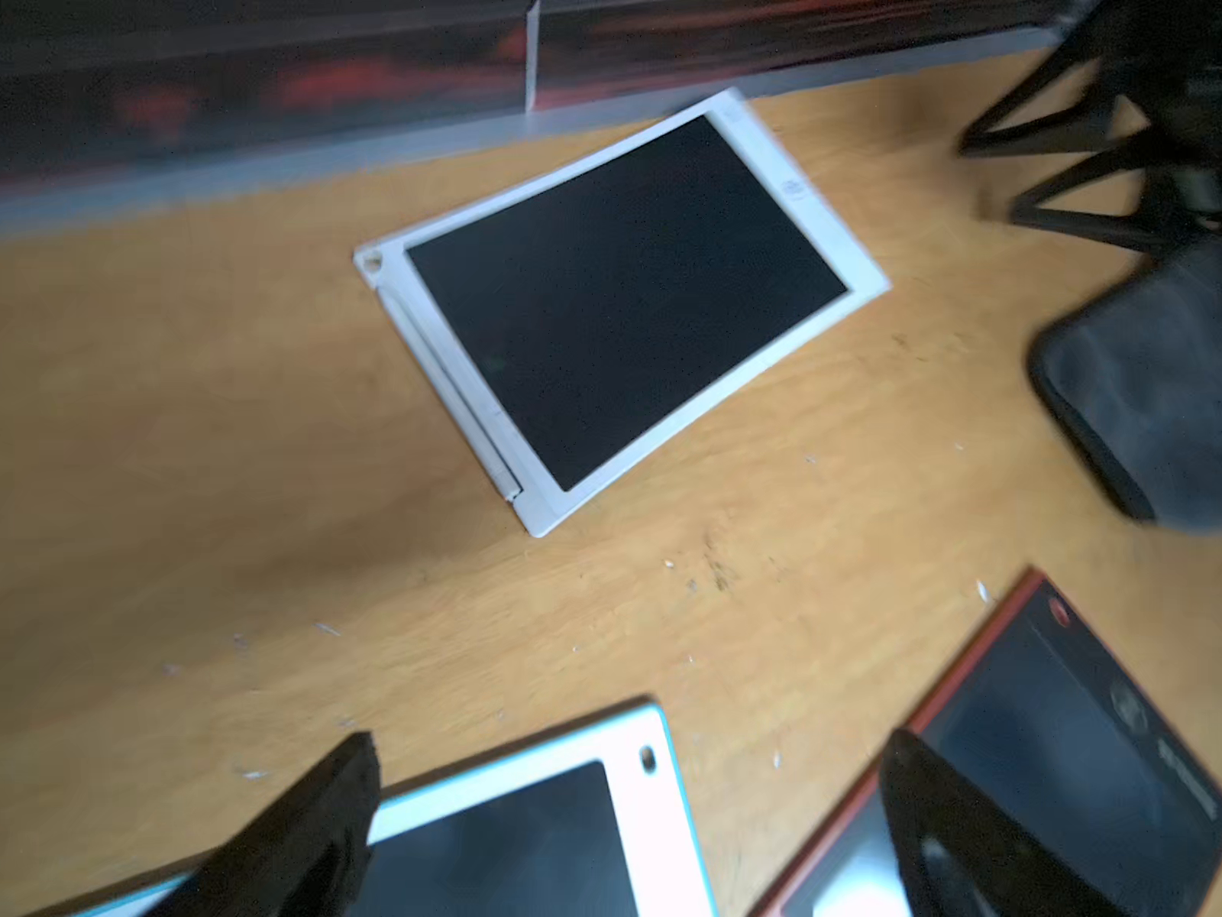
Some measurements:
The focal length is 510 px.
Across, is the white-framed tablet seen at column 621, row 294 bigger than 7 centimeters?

yes

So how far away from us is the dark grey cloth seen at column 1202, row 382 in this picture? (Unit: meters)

0.303 meters

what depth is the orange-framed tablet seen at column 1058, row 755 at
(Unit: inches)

9.5 inches

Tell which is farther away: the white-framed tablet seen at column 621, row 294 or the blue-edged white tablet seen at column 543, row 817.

the white-framed tablet

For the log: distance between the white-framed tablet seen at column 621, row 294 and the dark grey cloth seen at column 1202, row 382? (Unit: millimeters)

347 millimeters

